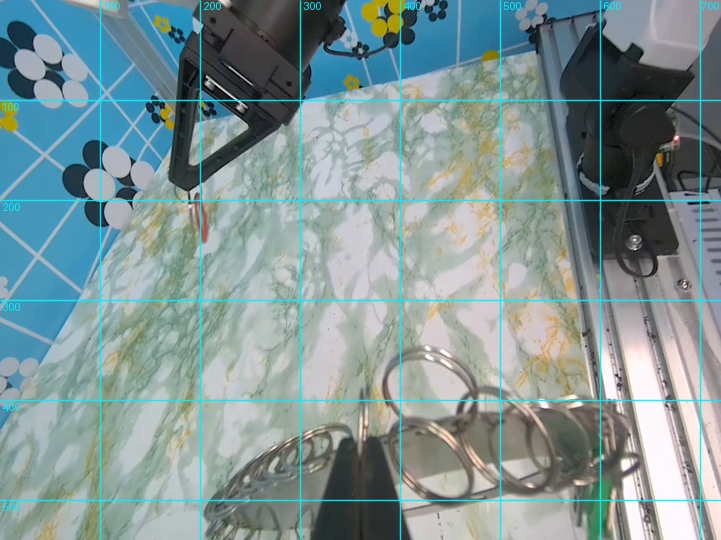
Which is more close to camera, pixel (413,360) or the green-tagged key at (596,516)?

green-tagged key at (596,516)

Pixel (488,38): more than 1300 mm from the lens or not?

No

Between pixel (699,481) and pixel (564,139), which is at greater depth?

pixel (564,139)

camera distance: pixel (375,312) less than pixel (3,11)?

Yes

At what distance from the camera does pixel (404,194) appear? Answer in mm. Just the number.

497

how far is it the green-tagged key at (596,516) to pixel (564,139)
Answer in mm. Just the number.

368

